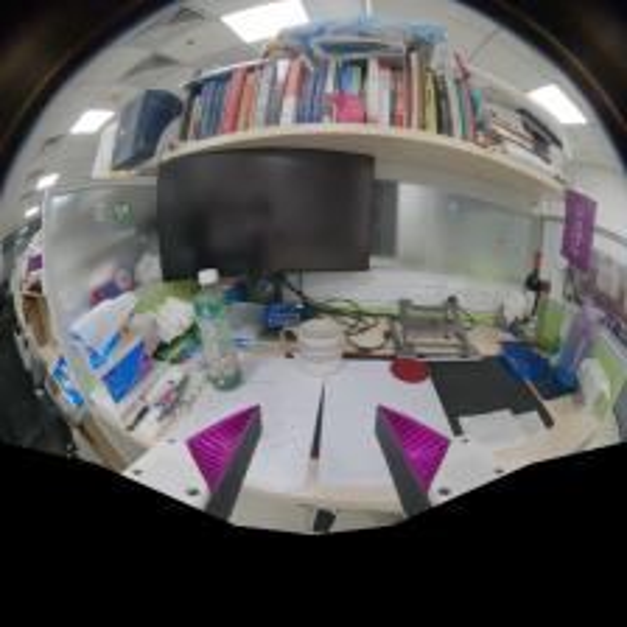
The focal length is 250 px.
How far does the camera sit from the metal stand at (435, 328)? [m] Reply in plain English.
The estimated depth of the metal stand at (435, 328) from the camera is 0.569 meters.
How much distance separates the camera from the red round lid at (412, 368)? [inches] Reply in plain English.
The red round lid at (412, 368) appears at a camera distance of 18.6 inches.
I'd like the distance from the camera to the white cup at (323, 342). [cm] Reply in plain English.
Looking through the camera, the white cup at (323, 342) is about 42.9 centimeters away.
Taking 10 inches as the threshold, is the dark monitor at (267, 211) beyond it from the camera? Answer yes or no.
Yes.
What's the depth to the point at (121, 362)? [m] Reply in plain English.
The range from the camera to the point at (121, 362) is 0.329 meters.
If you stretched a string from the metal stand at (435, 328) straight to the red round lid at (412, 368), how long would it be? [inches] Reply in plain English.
A straight line from the metal stand at (435, 328) to the red round lid at (412, 368) would be 6.3 inches long.
